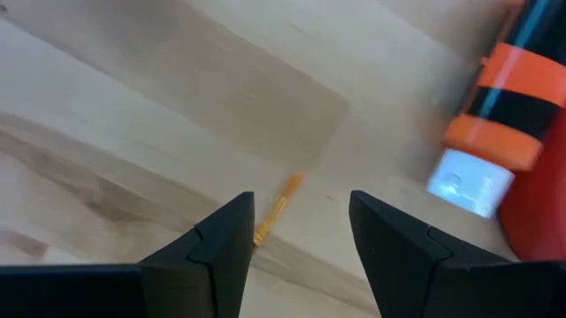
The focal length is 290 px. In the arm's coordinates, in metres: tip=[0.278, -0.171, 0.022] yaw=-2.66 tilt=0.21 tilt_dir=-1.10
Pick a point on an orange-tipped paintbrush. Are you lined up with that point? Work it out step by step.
Orange-tipped paintbrush: pixel (272, 215)
Spot straight below the gripper: (303, 184)
Gap right in the picture ≈ -0.015 m
Gap up in the picture ≈ -0.016 m
Picture right, in the arm's axes = (cos(yaw), sin(yaw)) = (cos(-2.66), sin(-2.66)) = (-0.886, -0.463)
Picture up, in the arm's axes = (-sin(yaw), cos(yaw)) = (0.463, -0.886)
Move = gap right × picture right + gap up × picture up = -0.015 × (-0.886, -0.463) + (-0.016) × (0.463, -0.886) = (0.006, 0.021) m
New position = tip + move = (0.278, -0.171) + (0.006, 0.021) = (0.284, -0.150) m
Distance to move = √(0.006² + 0.021²) = 0.022 m
Lined up (within 0.02 m)? 0.022 ≥ 0.02, so no
